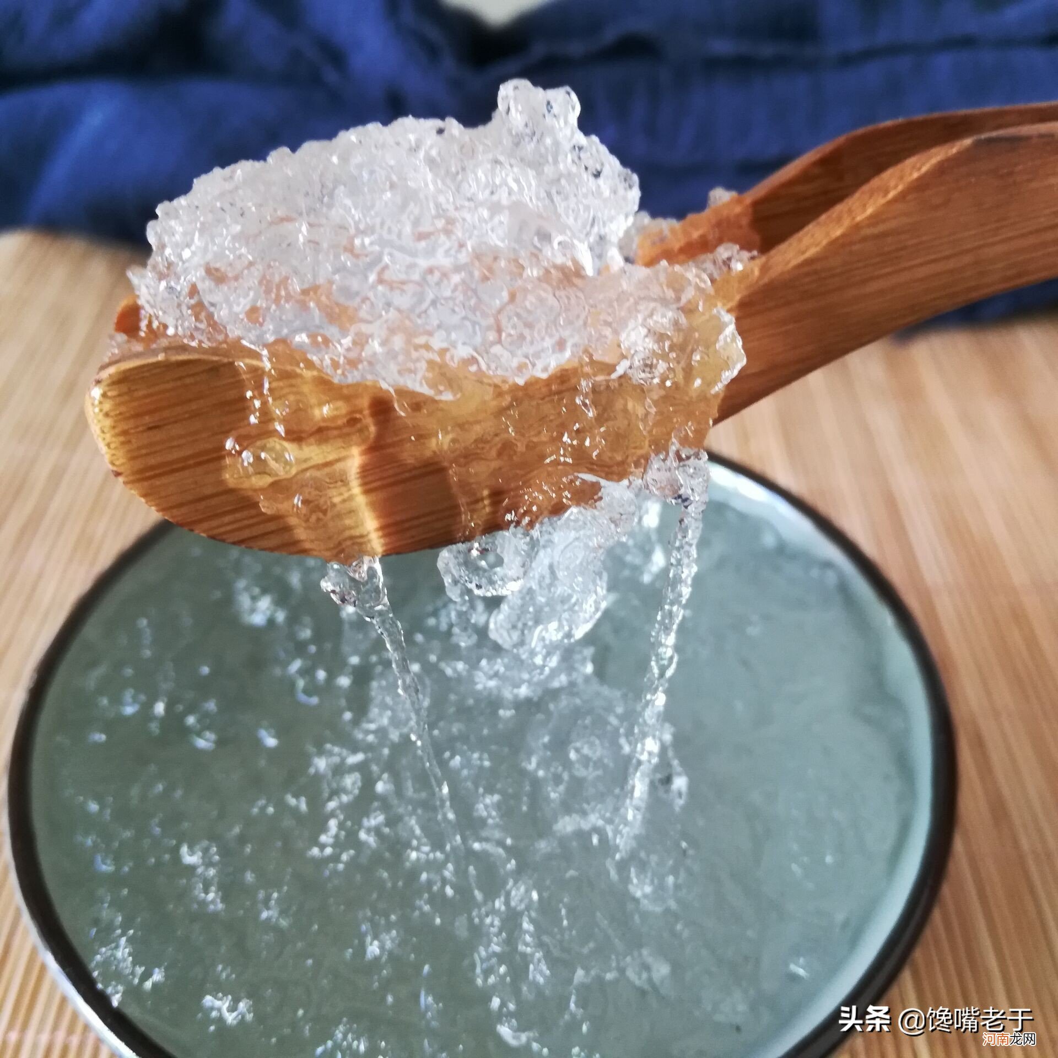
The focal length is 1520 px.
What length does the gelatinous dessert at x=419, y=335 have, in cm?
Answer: About 7.5cm.
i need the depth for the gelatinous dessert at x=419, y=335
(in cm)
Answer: Maybe 18.0cm.
